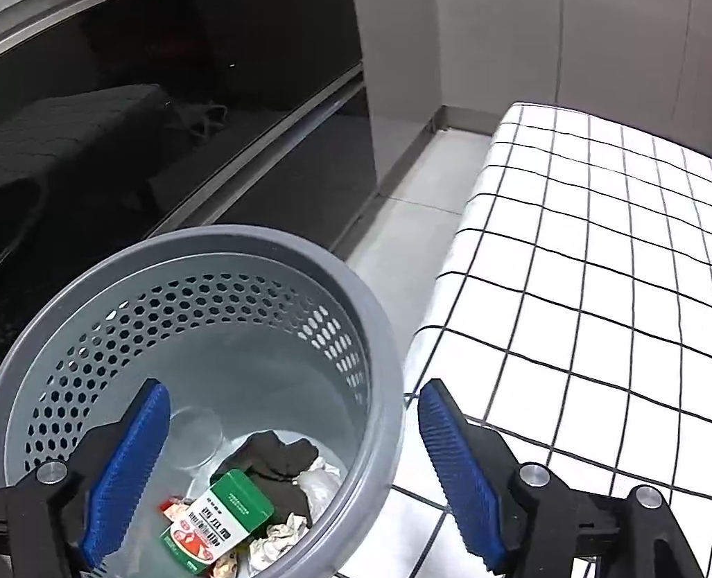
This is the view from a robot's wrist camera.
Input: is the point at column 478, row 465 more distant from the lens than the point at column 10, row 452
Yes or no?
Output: no
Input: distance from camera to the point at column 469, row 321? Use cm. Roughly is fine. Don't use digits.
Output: twenty-four centimetres
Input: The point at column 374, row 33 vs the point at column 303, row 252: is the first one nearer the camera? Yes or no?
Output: no
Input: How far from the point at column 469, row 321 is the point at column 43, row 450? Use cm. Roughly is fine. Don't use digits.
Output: thirty centimetres
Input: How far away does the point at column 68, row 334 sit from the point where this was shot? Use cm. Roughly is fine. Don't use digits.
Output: twenty-seven centimetres
